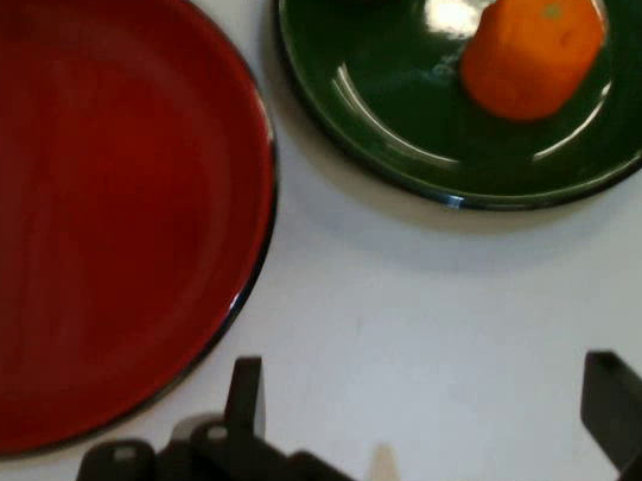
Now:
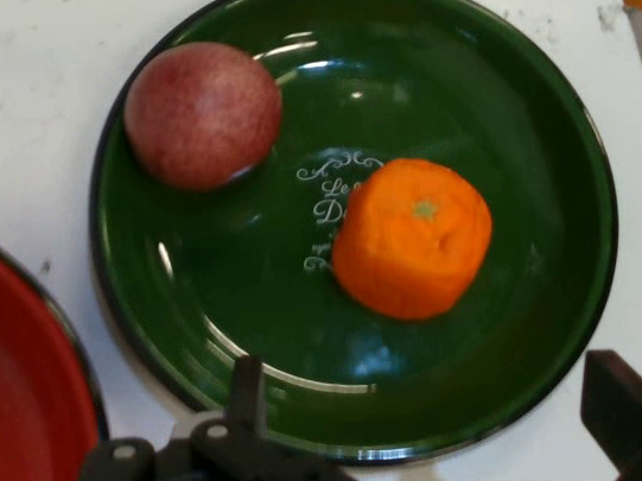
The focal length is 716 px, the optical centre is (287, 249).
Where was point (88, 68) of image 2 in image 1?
out of view
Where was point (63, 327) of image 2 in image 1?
[250, 73]
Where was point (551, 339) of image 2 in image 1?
[638, 139]
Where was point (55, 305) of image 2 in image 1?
[244, 57]
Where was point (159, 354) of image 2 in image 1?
[321, 105]
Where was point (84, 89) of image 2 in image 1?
out of view
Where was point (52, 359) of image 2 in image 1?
[238, 98]
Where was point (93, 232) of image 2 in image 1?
[275, 9]
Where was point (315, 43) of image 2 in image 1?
out of view
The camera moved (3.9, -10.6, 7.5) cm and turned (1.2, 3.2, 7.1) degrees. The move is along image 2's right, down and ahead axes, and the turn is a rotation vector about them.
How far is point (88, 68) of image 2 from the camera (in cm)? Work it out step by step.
Match in image 1: out of view, so can't triangulate
Estimated depth ~ 35.7 cm
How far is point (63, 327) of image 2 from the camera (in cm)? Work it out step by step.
Match in image 1: (250, 73)
Lens distortion: small
With the camera's turn undone = (250, 73) rotated by (-1.2, -3.2, -7.1) degrees = (190, 96)
Shift in y = 96 - 327 = -231 px
Pixels from centre = 96 - 249 = -153 px
Depth = (focal length * move down - pixels from centre * move ahead) / shift = (716 * (-10.6) - (-153) * 7.5) / (-231) = (-7589.6 - (-1147.5)) / (-231) = -6442.1 / (-231) = 27.9 cm
